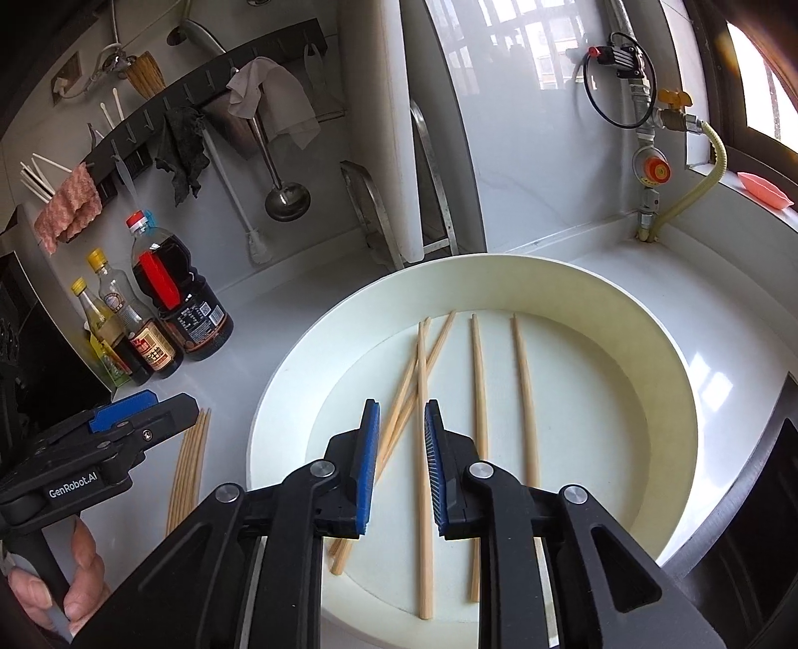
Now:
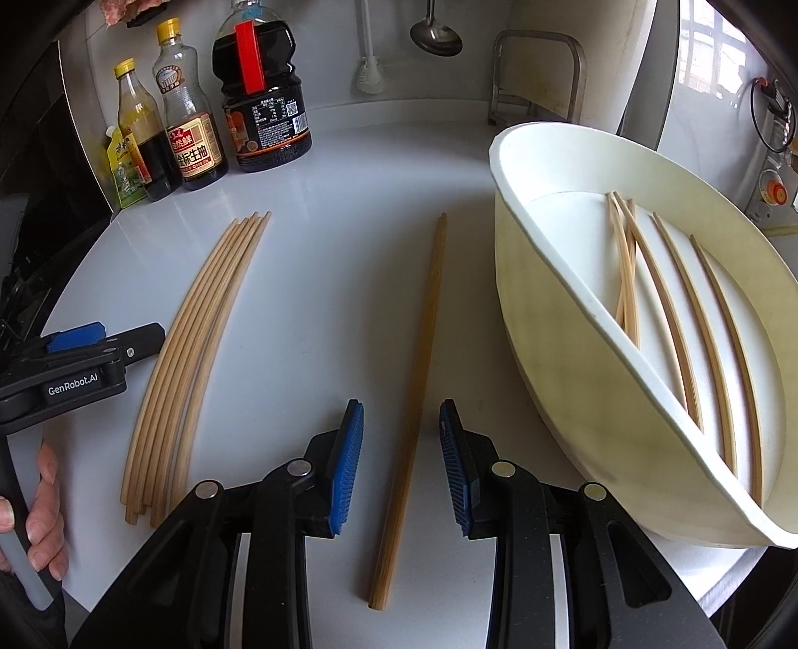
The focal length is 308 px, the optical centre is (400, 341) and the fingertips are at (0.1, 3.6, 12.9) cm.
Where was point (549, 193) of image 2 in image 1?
[363, 352]
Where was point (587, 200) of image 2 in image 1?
[398, 341]
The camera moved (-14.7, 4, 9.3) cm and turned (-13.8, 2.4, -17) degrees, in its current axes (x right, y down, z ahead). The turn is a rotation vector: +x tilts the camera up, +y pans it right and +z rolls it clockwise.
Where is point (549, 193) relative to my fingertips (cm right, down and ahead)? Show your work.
Same point in image 1: (363, 352)
Lens distortion: too large to triangulate
Depth by eye ≈ 18.8 cm
Right of the camera ≈ 11.0 cm
Down from the camera ≈ -10.9 cm
Offset = (right, down, depth) − fingertips = (11.0, -10.9, 18.8) − (0.1, 3.6, 12.9) = (10.9, -14.5, 5.9) cm
Would closing now pinch that exact spot? no
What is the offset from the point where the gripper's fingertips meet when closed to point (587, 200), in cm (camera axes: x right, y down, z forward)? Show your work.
Same point in image 1: (398, 341)
Lens distortion: too large to triangulate
Depth by eye ≈ 18.7 cm
Right of the camera ≈ 14.4 cm
Down from the camera ≈ -10.8 cm
Offset = (right, down, depth) − fingertips = (14.4, -10.8, 18.7) − (0.1, 3.6, 12.9) = (14.3, -14.4, 5.8) cm
Would closing now pinch that exact spot? no
